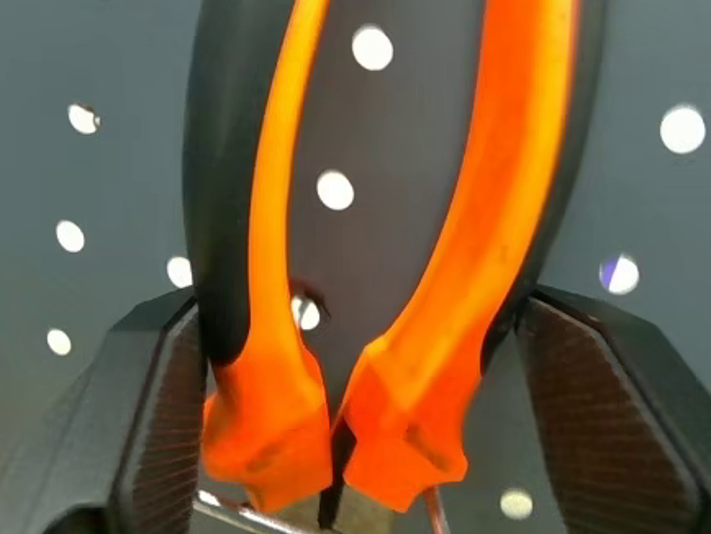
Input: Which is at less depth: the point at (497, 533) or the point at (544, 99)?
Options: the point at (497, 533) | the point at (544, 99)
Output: the point at (544, 99)
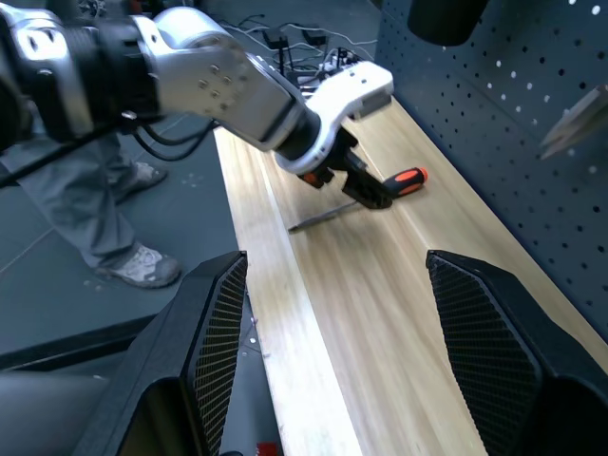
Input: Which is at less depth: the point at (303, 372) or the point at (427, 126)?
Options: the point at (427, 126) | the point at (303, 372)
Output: the point at (303, 372)
